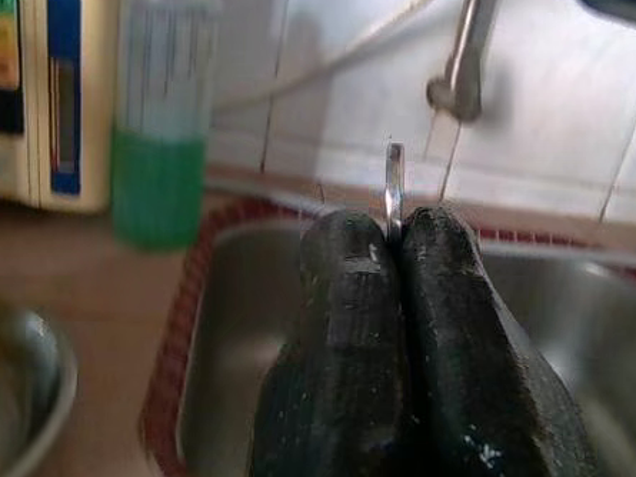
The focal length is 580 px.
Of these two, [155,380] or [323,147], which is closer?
[155,380]

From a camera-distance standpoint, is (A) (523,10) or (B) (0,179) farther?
(A) (523,10)

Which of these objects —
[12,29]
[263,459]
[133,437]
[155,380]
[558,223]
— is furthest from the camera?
[558,223]

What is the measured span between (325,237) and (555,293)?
0.496m

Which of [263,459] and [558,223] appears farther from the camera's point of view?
[558,223]

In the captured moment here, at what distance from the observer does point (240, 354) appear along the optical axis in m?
0.491

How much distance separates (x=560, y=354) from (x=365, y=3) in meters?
0.378

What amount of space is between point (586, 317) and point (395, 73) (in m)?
0.291

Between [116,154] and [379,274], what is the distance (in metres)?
0.323

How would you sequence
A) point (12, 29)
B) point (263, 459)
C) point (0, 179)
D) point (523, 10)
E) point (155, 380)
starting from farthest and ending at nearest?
point (523, 10) > point (0, 179) > point (12, 29) > point (155, 380) > point (263, 459)

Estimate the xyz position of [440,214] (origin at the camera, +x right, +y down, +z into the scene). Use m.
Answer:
(0.020, -0.004, 0.093)

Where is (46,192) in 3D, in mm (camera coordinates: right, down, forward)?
(-172, -30, 372)

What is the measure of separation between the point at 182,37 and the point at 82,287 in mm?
156

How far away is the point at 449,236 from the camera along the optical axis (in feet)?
0.281

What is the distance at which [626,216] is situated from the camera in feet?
2.020

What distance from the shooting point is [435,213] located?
94 millimetres

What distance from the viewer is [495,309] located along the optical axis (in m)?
0.069

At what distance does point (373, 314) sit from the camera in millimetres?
68

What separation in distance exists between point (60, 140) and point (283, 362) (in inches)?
13.26

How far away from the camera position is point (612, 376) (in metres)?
0.511

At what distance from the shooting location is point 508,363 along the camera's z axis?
0.200 feet

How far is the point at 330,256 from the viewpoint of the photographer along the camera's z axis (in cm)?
8.4

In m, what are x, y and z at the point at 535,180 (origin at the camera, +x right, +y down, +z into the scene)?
(0.229, -0.061, 0.591)
